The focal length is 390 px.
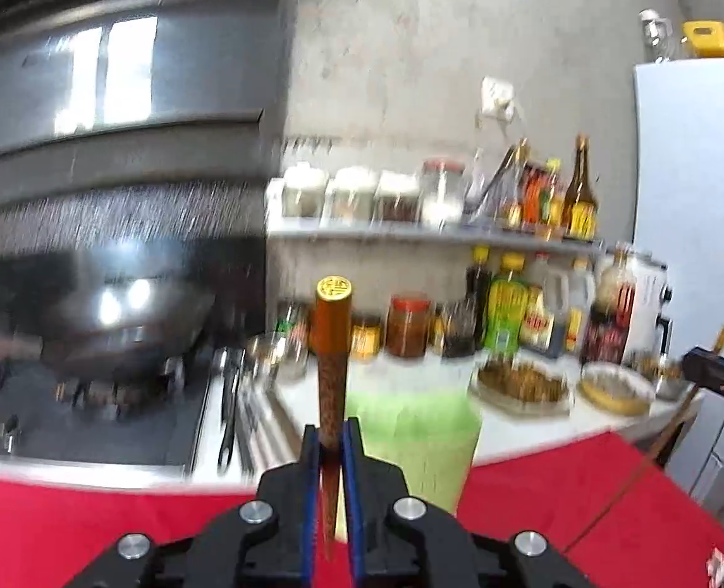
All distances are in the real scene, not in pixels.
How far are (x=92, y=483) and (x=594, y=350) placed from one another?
40.11 inches

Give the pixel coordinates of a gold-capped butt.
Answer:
(329, 372)

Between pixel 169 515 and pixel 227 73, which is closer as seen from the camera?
pixel 169 515

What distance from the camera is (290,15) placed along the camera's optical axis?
2.197 ft

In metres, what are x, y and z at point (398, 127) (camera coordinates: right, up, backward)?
(0.083, 0.363, -0.794)

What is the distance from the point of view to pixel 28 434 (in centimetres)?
40.8

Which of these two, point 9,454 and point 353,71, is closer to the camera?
point 9,454

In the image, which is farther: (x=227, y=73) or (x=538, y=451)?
(x=227, y=73)

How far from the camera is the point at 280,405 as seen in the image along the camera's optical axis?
62.0 cm

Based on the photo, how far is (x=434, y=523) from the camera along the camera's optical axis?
69 mm

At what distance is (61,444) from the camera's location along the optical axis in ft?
1.340

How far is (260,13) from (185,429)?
76.3 centimetres

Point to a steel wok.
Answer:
[124,327]

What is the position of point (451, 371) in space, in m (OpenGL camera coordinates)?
(0.190, -0.160, -0.800)

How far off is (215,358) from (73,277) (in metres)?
0.380

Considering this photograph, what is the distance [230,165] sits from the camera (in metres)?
0.695

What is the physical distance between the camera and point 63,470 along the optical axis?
0.362 meters

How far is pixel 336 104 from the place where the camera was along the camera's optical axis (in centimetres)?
75.0

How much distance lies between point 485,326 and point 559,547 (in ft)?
2.033
